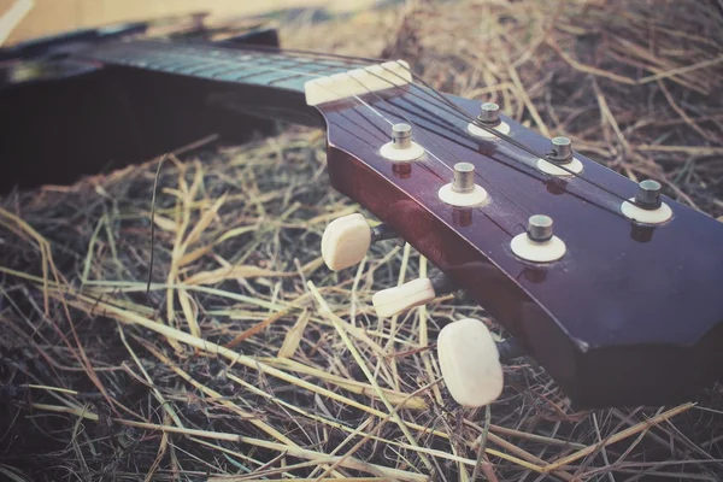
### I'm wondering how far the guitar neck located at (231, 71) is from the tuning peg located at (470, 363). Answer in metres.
0.206 metres

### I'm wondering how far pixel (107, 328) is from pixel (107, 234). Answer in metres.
0.071 metres

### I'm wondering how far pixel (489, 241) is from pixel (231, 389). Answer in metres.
0.115 metres

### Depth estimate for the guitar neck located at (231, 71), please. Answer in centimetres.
36.3 centimetres

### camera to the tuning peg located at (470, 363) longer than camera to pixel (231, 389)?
no

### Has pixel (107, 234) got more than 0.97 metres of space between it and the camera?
no

